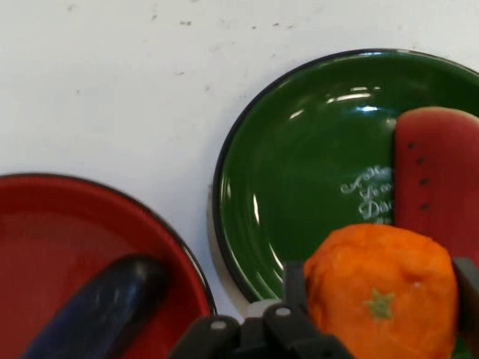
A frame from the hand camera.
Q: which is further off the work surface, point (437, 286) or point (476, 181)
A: Point (437, 286)
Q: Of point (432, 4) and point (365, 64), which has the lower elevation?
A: Point (432, 4)
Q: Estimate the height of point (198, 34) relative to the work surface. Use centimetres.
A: 0.0 centimetres
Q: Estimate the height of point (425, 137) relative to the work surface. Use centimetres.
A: 2.6 centimetres
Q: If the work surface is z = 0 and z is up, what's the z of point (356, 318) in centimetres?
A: 18.9 centimetres
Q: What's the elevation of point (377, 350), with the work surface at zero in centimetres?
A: 18.8 centimetres
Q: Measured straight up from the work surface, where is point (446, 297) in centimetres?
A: 18.9 centimetres
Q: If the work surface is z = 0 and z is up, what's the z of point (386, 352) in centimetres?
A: 18.8 centimetres
